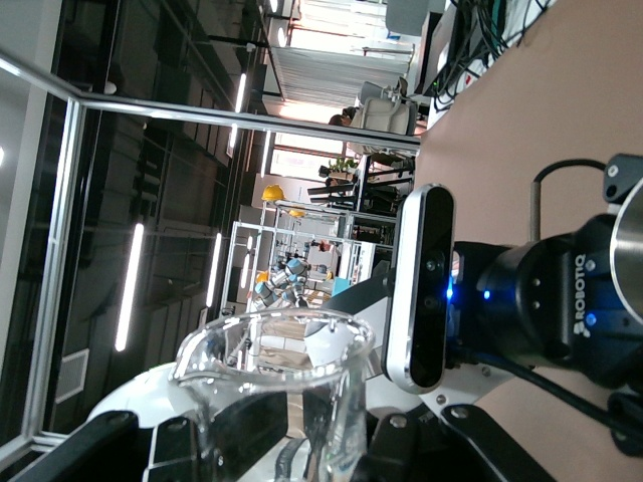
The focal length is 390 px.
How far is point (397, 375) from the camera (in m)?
0.17
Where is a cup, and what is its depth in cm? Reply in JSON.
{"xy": [271, 377], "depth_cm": 10.1}
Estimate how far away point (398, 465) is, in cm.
8.8
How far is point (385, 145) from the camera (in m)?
1.29
